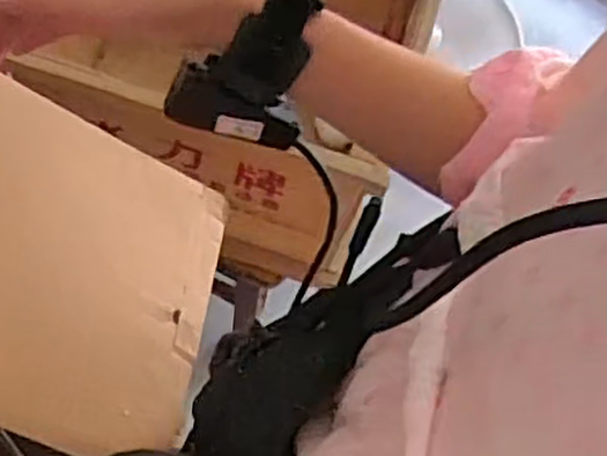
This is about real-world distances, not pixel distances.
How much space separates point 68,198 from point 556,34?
4.343ft

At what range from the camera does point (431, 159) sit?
41.3 cm

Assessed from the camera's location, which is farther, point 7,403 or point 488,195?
point 7,403

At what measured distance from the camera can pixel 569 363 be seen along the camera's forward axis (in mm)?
228

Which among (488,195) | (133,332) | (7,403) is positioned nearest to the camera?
(488,195)

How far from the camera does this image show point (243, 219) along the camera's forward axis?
0.896 m

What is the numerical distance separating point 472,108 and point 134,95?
43.1 centimetres

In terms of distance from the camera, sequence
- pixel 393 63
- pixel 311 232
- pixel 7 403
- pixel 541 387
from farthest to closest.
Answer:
pixel 311 232
pixel 7 403
pixel 393 63
pixel 541 387

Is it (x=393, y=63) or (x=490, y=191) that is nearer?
(x=490, y=191)

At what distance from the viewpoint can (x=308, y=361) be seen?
393 mm

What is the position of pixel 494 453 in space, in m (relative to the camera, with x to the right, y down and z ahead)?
(0.048, 0.059, 0.240)

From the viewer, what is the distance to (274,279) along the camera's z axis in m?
0.974

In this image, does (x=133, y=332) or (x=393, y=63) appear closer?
(x=393, y=63)

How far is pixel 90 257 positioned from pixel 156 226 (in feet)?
0.196

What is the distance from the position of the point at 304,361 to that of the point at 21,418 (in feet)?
0.681

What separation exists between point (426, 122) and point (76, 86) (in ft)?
1.445

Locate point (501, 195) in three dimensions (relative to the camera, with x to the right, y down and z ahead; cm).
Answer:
(6.5, -1.2, 30.5)

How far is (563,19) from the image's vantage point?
169.4cm

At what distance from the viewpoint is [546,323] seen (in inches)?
9.31

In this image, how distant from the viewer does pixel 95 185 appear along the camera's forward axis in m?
0.580

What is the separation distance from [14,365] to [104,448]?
7.6 centimetres

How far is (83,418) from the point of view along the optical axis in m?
0.521

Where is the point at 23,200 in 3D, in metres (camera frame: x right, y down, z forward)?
(-0.189, -0.018, 0.541)
